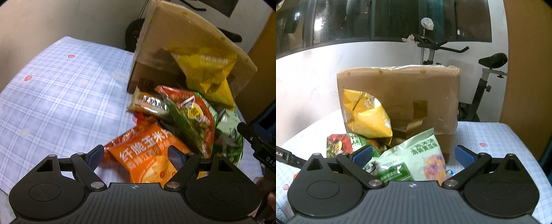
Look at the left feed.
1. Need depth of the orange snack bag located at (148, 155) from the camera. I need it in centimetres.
Around 17.4 centimeters
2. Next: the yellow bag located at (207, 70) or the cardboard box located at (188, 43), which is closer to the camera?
The yellow bag
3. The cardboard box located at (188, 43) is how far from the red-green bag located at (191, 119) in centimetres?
Around 15.2 centimeters
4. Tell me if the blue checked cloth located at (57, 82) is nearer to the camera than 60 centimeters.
Yes
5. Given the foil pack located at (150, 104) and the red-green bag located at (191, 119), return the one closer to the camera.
The red-green bag
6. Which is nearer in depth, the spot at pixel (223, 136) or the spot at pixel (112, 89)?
The spot at pixel (223, 136)
